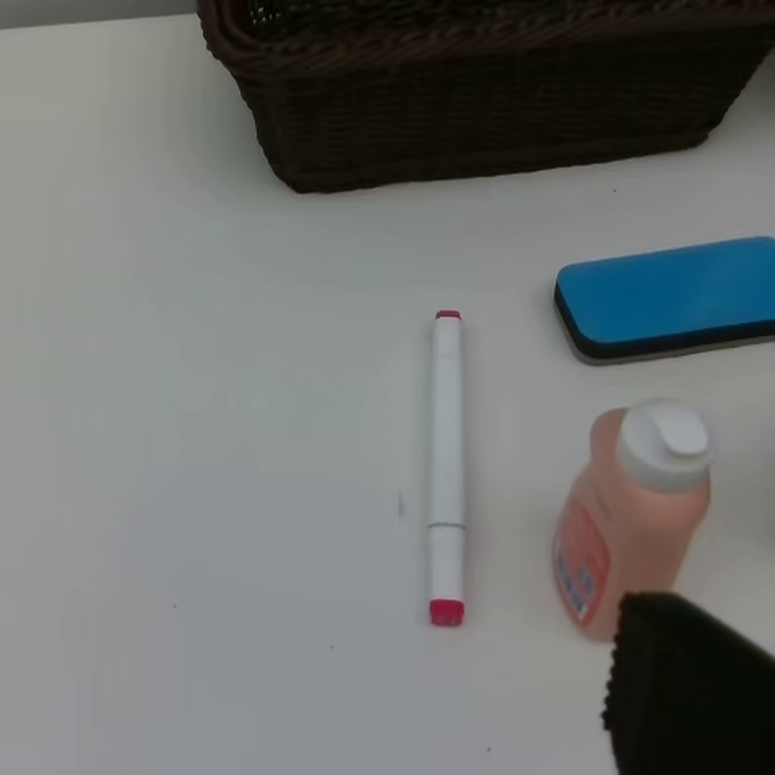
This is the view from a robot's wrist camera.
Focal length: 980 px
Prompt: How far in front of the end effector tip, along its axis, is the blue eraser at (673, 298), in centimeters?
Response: That'd be 33 cm.

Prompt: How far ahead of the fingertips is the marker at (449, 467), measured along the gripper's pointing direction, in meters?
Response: Around 0.26 m to go.

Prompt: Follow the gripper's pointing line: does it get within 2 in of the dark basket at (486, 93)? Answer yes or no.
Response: No

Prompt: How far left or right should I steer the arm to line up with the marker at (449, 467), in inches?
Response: Approximately 3 in right.

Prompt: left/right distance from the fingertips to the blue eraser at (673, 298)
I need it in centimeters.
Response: Just about 19 cm right.

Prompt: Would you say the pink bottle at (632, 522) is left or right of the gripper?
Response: From what I can see, right.

